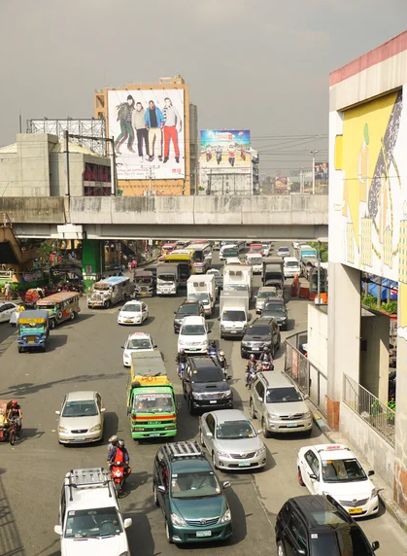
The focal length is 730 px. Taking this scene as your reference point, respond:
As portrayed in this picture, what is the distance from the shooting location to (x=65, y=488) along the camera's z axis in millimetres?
14394

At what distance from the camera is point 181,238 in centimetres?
4616

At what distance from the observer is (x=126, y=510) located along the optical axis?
1610 cm

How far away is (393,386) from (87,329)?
65.2 feet

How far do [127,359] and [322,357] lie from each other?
358 inches

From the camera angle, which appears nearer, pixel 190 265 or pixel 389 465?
pixel 389 465

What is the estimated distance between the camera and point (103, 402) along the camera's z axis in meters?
25.0

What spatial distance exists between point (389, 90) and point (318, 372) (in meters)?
10.2

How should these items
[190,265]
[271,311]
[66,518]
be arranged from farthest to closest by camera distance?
[190,265] > [271,311] > [66,518]

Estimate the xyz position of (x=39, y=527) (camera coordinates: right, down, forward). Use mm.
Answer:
(-3409, 5173, 15091)

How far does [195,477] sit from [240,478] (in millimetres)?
3415

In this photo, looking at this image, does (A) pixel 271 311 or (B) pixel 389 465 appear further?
(A) pixel 271 311

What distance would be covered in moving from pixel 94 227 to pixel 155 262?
31.5m

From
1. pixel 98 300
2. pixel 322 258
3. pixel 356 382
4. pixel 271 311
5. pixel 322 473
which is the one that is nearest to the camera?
pixel 322 473

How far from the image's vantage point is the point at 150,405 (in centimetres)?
2073

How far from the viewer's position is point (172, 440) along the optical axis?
21072mm

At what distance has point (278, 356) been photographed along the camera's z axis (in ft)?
107

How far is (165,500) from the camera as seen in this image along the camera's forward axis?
1478 centimetres

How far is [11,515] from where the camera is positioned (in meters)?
15.8

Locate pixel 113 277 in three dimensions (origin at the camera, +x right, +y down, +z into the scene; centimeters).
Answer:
(-603, -3, 4863)

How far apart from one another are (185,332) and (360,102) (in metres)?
16.3

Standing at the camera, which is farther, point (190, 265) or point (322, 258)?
point (322, 258)

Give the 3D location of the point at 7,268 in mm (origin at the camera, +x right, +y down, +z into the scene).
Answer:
(-14555, -684, 53976)
